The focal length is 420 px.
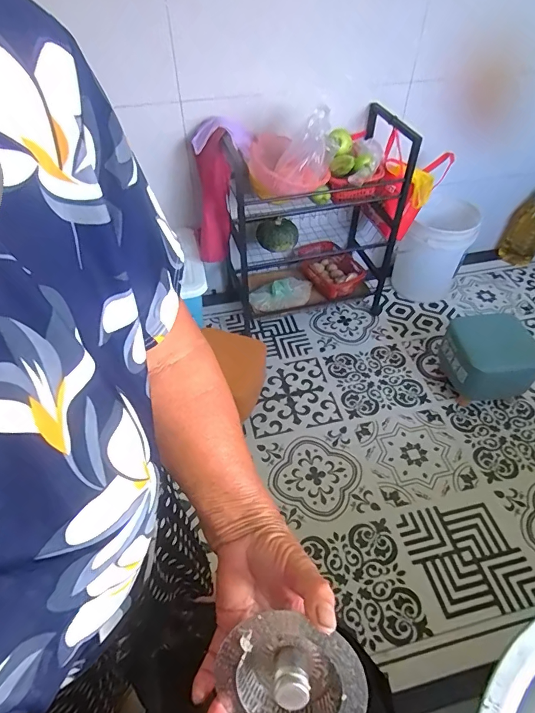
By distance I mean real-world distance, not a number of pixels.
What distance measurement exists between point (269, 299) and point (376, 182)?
611mm

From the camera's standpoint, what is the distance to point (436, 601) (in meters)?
1.115

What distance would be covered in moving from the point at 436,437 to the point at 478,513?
26.7cm

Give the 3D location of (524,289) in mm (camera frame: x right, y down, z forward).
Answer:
(1177, -309, 1920)

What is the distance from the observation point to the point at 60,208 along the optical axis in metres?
0.204

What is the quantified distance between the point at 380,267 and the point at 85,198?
1.689m

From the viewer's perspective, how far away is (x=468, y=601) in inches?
43.80

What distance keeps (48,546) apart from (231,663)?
0.168 m

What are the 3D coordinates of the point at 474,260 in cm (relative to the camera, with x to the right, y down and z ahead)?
(102.7, -47.8, 208.0)

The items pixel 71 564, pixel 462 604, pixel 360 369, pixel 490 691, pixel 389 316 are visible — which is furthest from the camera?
pixel 389 316

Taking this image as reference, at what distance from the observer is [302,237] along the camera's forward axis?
67.30 inches

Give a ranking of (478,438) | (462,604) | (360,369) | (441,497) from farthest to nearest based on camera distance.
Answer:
(360,369), (478,438), (441,497), (462,604)

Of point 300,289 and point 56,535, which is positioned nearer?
point 56,535

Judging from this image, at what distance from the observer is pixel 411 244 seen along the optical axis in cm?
173.7

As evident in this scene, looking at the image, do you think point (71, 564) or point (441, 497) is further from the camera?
point (441, 497)

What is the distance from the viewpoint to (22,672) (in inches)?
9.28

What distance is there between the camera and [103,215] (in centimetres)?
21.6

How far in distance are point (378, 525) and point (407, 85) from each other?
4.933 feet

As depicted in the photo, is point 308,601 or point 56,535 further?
point 308,601

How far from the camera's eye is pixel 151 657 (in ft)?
1.438

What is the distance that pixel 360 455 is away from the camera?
55.21 inches

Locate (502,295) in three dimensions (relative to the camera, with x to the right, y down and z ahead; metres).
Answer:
(1.068, -0.277, 1.903)

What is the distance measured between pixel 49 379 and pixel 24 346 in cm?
2.2
